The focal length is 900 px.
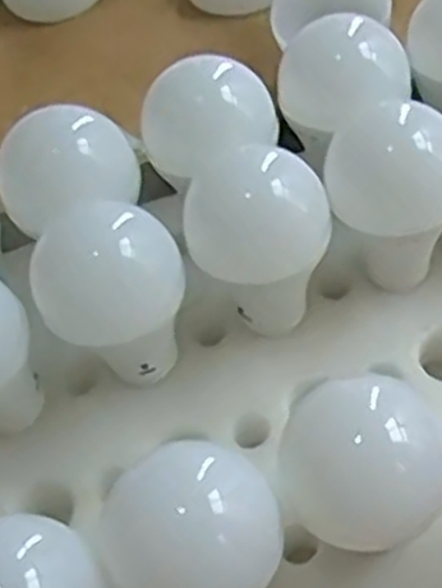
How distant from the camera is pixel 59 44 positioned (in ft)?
1.866

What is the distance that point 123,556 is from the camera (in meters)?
0.316

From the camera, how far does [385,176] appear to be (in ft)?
1.317

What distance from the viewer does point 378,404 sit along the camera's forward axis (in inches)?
13.03

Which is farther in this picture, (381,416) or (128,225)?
(128,225)

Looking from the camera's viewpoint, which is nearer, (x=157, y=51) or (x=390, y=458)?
(x=390, y=458)

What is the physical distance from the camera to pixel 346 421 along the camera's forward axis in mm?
328

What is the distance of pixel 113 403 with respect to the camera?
17.61 inches

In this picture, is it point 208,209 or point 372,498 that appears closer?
point 372,498

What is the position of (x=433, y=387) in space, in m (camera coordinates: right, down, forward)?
(0.103, 0.045, 0.426)

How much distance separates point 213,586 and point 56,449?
5.64 inches

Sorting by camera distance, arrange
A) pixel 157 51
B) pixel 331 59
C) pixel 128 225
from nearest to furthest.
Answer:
pixel 128 225 < pixel 331 59 < pixel 157 51

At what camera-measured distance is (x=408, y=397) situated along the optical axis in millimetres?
333

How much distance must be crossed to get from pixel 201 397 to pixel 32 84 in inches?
9.08

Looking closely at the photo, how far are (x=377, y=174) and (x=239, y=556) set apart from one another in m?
0.182

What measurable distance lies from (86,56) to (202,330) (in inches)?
8.07

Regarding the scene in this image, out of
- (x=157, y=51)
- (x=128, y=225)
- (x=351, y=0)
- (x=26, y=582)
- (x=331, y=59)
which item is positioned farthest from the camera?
(x=157, y=51)

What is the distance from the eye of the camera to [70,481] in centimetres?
42.3

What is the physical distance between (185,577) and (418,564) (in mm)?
113

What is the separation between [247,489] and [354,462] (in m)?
0.041

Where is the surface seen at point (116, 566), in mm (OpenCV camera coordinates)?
(-37, 97, 317)

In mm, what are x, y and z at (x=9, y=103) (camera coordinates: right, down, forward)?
(-123, -110, 542)

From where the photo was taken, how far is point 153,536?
0.317 m
